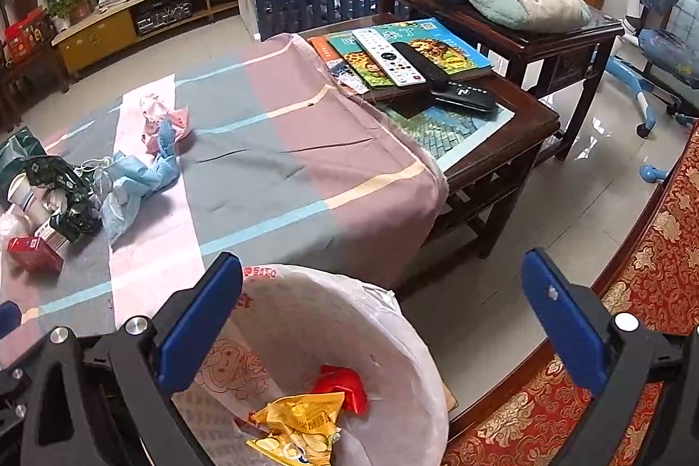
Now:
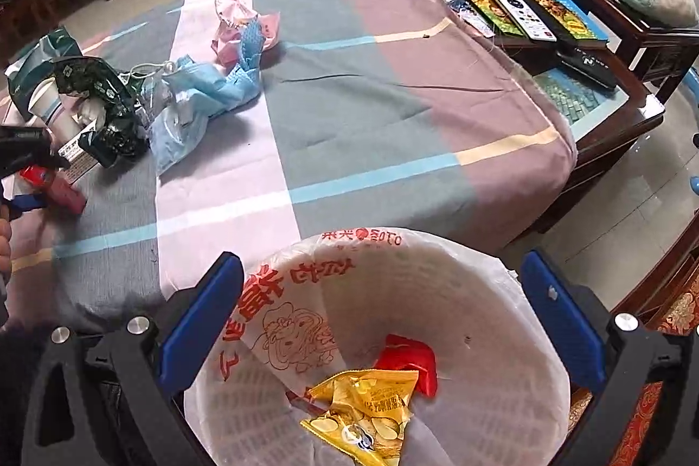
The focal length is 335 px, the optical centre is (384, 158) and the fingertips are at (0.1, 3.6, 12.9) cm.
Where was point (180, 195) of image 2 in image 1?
[126, 258]
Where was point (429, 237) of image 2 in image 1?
[298, 269]
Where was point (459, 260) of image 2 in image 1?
[323, 284]
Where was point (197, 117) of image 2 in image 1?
[131, 198]
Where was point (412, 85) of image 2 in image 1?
[294, 150]
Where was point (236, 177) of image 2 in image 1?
[163, 240]
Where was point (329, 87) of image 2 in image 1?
[229, 162]
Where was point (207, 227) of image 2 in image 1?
[146, 279]
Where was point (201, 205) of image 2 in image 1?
[141, 264]
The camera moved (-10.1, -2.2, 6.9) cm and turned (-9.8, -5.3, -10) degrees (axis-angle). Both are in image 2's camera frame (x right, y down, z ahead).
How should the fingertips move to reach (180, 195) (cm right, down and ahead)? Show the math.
Match in image 1: (126, 258)
Lens distortion: too large to triangulate
Depth ≈ 26.6 cm
Right of the camera ≈ -18.9 cm
Down from the camera ≈ 3.5 cm
Offset = (right, down, depth) − fingertips = (-18.9, 3.5, 26.6) − (0.1, 3.6, 12.9) = (-19.0, -0.1, 13.7) cm
Between the fingers? no
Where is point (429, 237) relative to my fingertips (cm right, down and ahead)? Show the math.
Match in image 1: (298, 269)
Lens distortion: too large to triangulate
Depth ≈ 24.9 cm
Right of the camera ≈ 3.4 cm
Down from the camera ≈ 6.1 cm
Offset = (right, down, depth) − fingertips = (3.4, 6.1, 24.9) − (0.1, 3.6, 12.9) = (3.3, 2.5, 12.0) cm
Between the fingers? no
